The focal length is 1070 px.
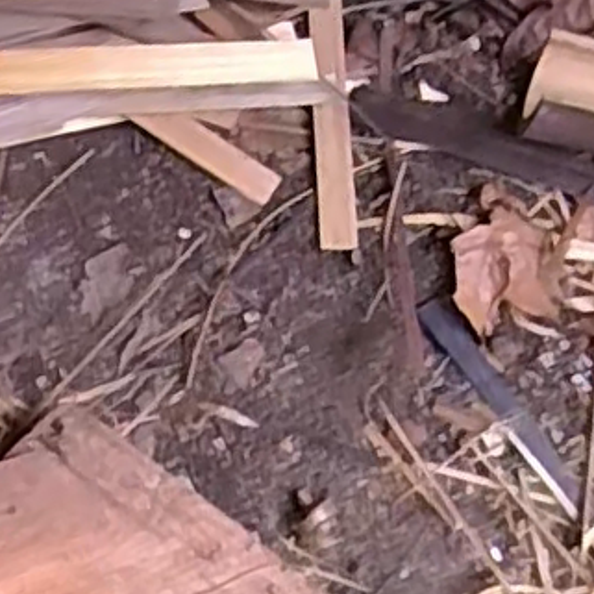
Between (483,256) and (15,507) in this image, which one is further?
(483,256)

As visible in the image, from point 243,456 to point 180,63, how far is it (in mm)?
234

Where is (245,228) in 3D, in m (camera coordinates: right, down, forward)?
(-0.031, -0.042, 0.649)

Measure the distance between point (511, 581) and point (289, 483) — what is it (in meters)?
0.12

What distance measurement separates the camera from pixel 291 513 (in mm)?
591

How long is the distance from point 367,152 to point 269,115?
0.07 m

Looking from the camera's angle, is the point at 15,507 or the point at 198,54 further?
the point at 198,54

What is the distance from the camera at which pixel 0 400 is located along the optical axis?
59.7cm

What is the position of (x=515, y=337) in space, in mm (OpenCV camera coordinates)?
(124, 23, 625)

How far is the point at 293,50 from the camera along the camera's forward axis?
648 mm

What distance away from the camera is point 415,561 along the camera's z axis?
582mm

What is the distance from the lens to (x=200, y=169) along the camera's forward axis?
0.67 m

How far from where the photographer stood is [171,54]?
63.5 centimetres

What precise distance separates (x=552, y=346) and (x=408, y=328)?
82 millimetres

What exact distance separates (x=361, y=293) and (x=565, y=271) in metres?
0.12

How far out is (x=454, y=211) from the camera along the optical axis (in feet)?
2.13

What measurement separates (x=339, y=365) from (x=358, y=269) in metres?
0.06

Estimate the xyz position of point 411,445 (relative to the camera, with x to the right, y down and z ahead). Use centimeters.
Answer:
(6.2, 8.1, 60.2)

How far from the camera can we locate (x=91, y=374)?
0.61 metres

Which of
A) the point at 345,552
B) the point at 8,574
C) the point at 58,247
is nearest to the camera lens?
the point at 8,574

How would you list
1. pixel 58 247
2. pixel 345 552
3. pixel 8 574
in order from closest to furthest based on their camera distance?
pixel 8 574
pixel 345 552
pixel 58 247

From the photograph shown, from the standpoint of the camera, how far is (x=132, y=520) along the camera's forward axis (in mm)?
531

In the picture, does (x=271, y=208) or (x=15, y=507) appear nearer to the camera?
(x=15, y=507)
